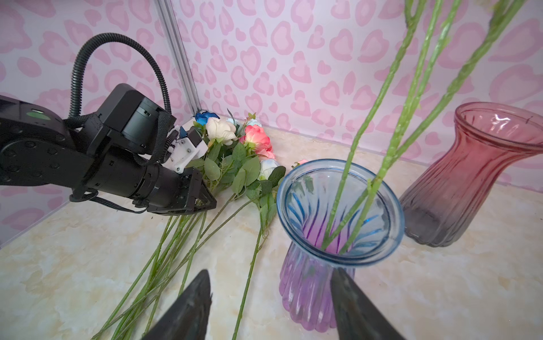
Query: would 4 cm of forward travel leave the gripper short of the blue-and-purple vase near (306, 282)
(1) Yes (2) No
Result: (1)
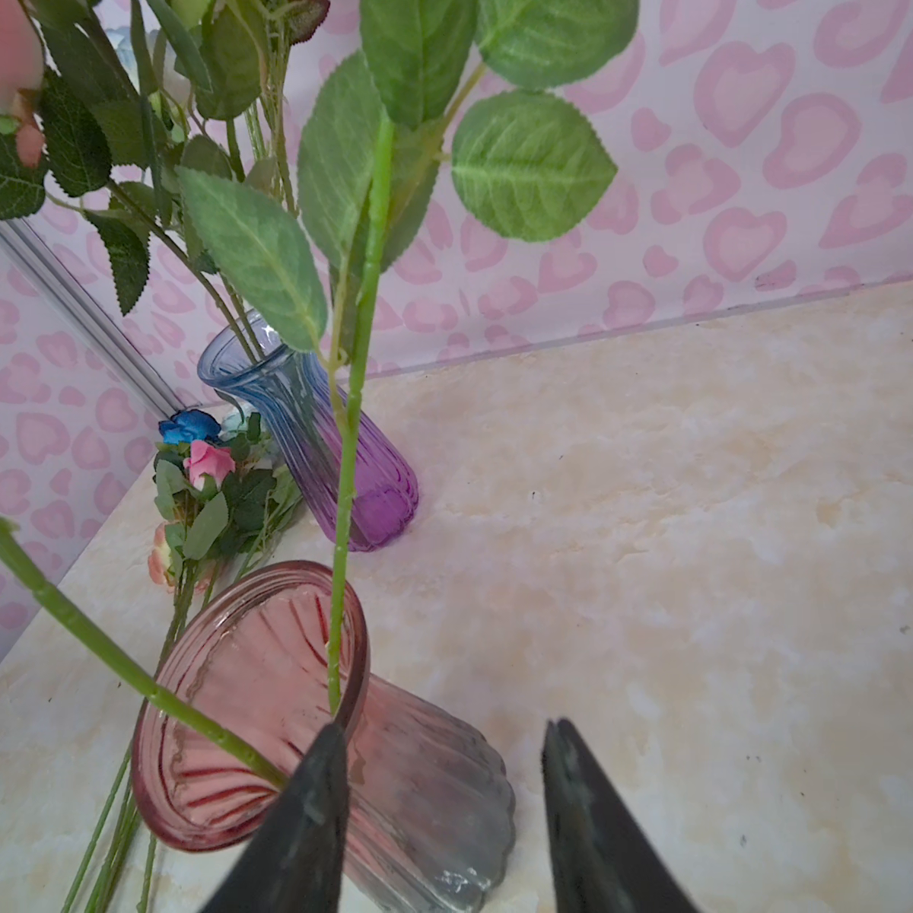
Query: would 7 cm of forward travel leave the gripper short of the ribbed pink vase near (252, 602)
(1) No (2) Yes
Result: (2)
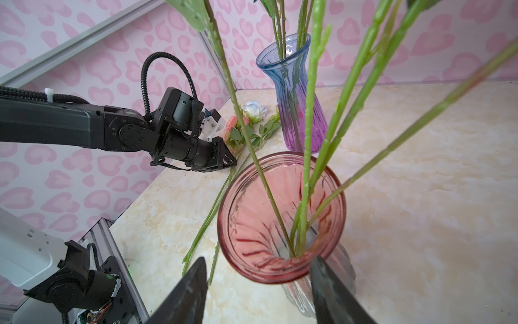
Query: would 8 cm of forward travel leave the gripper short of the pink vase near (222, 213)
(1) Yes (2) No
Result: (2)
